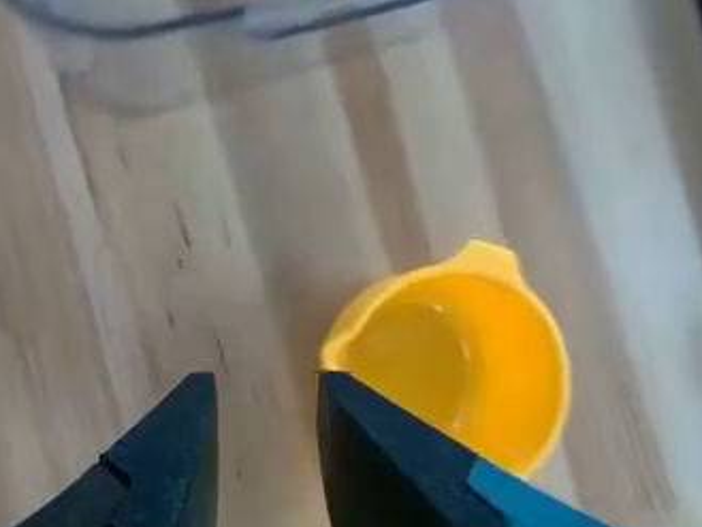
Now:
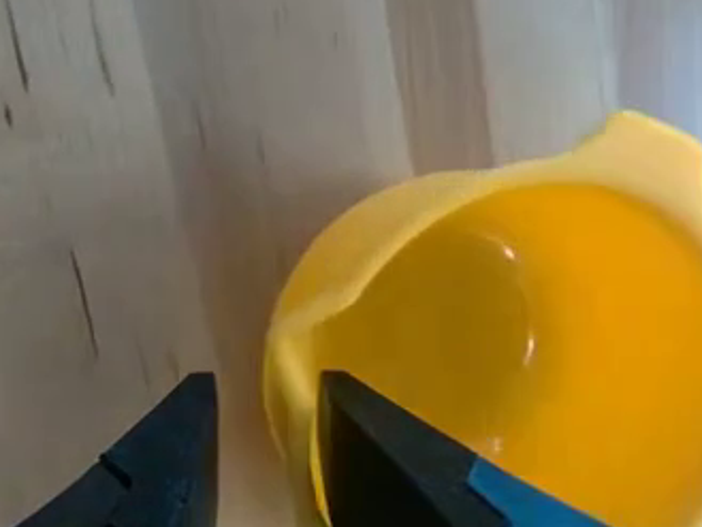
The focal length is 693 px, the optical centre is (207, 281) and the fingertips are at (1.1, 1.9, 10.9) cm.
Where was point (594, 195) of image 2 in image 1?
[470, 283]
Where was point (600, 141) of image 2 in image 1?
[465, 253]
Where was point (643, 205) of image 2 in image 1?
[497, 284]
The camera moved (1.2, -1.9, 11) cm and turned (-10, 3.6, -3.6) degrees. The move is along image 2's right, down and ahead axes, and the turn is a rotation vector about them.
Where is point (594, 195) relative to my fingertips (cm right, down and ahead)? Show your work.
Same point in image 1: (470, 283)
Lens distortion: small
With the camera's turn undone = (470, 283) rotated by (10, -3.6, 3.6) degrees = (427, 177)
Parallax in x = 427 - 594 = -167 px
Pixels from centre = 427 - 207 = 220 px
Depth = (focal length * move right - pixels from centre * move ahead) / parallax = (693 * 1.2 - 220 * 11) / (-167) = (831.6 - 2420) / (-167) = -1588.4 / (-167) = 9.5 cm
Right of the camera = (x - centre x) * depth / focal length = (594 - 207) * 9.5 / 693 = 5.3 cm
Down from the camera = (y - centre y) * depth / focal length = (195 - 281) * 9.5 / 693 = -1.2 cm
Offset = (right, down, depth) - fingertips = (5.3, -1.2, 9.5) - (1.1, 1.9, 10.9) = (4.2, -3.1, -1.4) cm
Would closing now pinch that exact spot? no
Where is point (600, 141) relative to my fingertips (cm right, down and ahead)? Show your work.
Same point in image 1: (465, 253)
Lens distortion: small
With the camera's turn undone = (465, 253) rotated by (10, -3.6, 3.6) degrees = (426, 147)
Parallax in x = 426 - 600 = -174 px
Pixels from centre = 426 - 207 = 219 px
Depth = (focal length * move right - pixels from centre * move ahead) / parallax = (693 * 1.2 - 219 * 11) / (-174) = (831.6 - 2409) / (-174) = -1577.4 / (-174) = 9.1 cm
Right of the camera = (x - centre x) * depth / focal length = (600 - 207) * 9.1 / 693 = 5.2 cm
Down from the camera = (y - centre y) * depth / focal length = (141 - 281) * 9.1 / 693 = -1.8 cm
Offset = (right, down, depth) - fingertips = (5.2, -1.8, 9.1) - (1.1, 1.9, 10.9) = (4.1, -3.7, -1.8) cm
Would closing now pinch that exact spot? no
